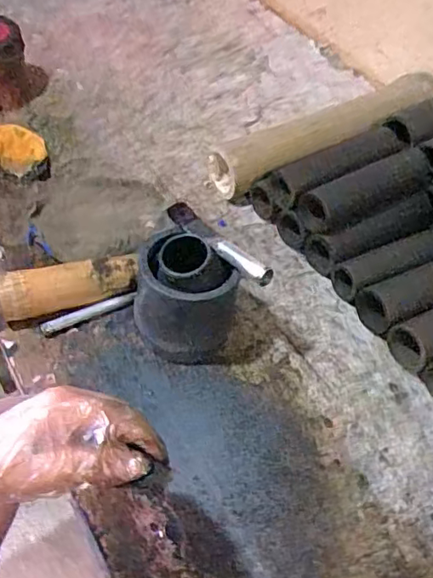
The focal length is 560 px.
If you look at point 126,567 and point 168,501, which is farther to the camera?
point 168,501

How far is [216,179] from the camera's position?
0.79m

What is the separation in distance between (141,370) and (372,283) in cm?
28.9

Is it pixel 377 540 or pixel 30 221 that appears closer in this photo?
pixel 377 540

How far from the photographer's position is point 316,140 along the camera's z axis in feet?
2.57

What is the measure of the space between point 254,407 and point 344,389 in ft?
0.34

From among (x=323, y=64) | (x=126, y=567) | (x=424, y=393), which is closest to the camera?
(x=126, y=567)

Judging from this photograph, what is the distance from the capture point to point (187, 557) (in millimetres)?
460

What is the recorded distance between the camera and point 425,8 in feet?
3.03

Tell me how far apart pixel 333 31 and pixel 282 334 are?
2.219 ft

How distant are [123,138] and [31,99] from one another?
148 millimetres

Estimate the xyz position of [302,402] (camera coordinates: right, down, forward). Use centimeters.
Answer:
(9.0, 11.9, 58.0)

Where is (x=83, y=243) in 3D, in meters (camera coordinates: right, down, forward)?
(-0.162, -0.054, 0.693)

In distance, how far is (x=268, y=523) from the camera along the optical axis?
48.8 cm

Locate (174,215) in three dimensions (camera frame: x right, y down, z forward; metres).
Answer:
(-0.045, -0.075, 0.613)

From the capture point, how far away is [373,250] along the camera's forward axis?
0.69 m

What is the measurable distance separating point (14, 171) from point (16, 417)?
47.9cm

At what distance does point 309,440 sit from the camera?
55.2 centimetres

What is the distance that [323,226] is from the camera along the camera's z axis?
0.70 meters

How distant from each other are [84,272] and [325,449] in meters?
0.31

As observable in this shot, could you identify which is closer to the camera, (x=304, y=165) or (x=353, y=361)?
(x=353, y=361)

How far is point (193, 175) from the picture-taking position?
0.83 metres

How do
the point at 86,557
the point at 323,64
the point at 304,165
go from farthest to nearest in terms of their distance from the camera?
the point at 323,64, the point at 86,557, the point at 304,165
